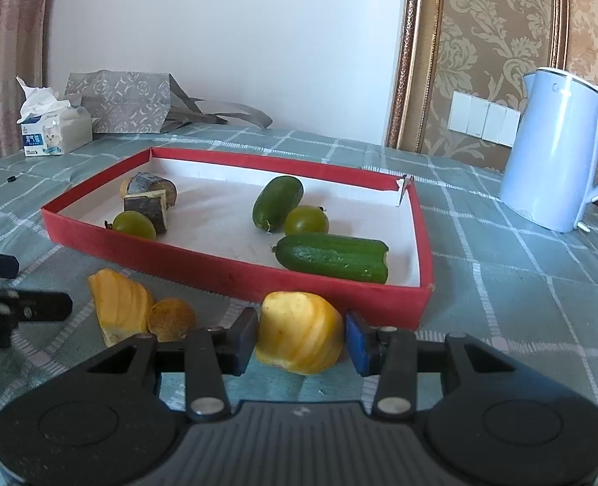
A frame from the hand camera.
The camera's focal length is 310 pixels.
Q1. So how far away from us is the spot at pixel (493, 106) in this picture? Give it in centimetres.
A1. Roughly 56.1 centimetres.

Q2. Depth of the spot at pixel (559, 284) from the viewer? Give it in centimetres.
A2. It's roughly 24.1 centimetres from the lens.

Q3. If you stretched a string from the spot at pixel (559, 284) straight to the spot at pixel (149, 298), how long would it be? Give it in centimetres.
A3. They're about 36.0 centimetres apart.

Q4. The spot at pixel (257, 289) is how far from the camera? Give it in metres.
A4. It's 0.189 metres away.

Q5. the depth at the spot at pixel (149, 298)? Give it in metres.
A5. I'd say 0.178 metres.

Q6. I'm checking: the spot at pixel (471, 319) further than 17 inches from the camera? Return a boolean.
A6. False

